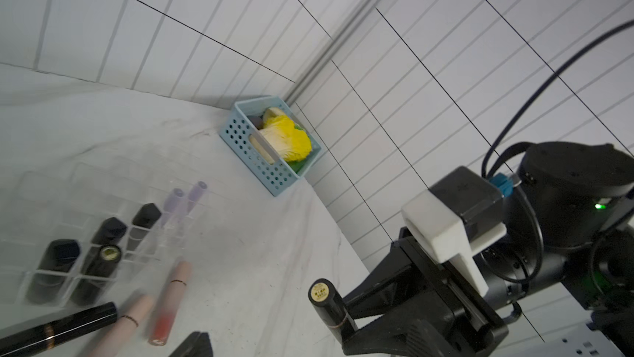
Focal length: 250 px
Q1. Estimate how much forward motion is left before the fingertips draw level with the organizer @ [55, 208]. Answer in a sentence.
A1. It's 16.9 cm.

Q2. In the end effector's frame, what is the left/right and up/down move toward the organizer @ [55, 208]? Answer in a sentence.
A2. Shift 25.5 cm left and 4.0 cm down.

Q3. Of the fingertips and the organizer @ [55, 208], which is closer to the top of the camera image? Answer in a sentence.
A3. The organizer @ [55, 208] is nearer the top of the camera image than the fingertips.

